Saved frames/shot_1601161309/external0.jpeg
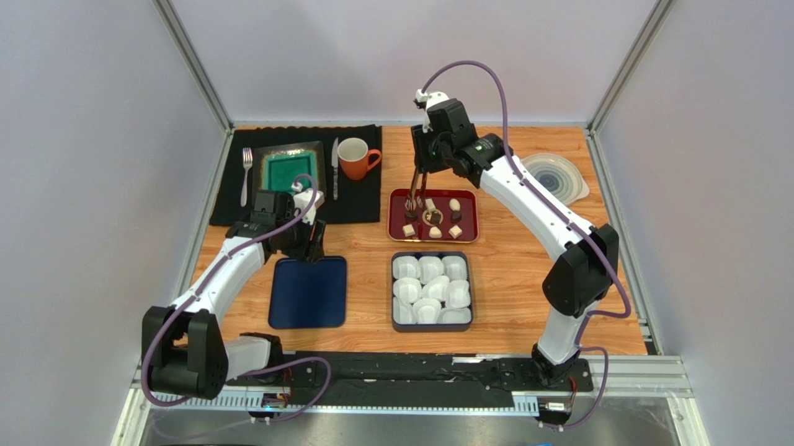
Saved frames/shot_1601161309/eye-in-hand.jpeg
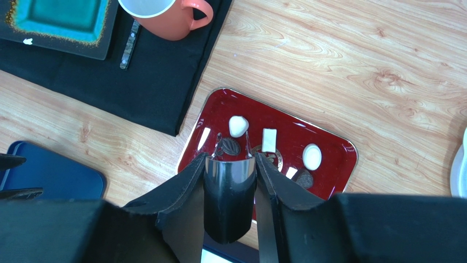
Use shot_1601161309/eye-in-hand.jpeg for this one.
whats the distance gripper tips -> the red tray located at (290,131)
23.0 cm.
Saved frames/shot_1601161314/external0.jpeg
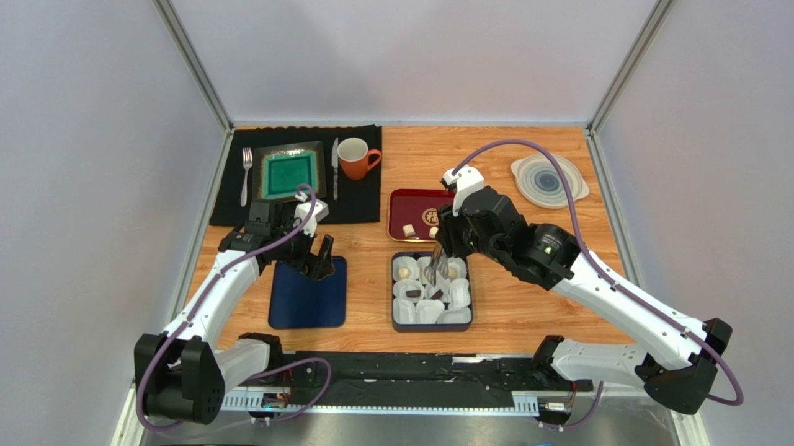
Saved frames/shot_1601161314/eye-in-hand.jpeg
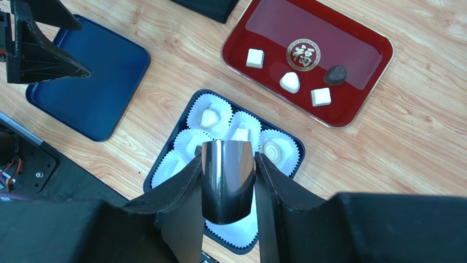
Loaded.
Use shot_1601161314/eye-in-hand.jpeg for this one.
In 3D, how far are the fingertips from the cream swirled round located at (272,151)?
23.4 cm.
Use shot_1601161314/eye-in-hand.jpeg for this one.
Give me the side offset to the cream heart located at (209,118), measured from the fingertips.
Left: 3.4 cm.
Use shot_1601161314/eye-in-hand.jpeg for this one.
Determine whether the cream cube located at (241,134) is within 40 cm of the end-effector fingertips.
Yes.
